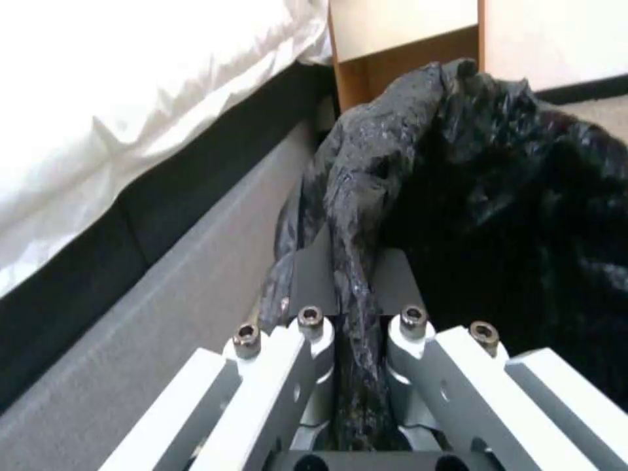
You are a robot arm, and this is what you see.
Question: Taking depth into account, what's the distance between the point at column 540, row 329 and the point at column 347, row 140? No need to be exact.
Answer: ~16cm

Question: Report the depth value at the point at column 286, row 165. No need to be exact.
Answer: ~86cm

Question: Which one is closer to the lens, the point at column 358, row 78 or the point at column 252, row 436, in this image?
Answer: the point at column 252, row 436

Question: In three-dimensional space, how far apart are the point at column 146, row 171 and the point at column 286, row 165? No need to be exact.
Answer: ~44cm

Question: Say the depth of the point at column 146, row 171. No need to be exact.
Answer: ~46cm

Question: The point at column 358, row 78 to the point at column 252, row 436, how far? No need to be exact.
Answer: ~109cm

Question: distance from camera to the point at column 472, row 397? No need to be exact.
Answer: ~7cm

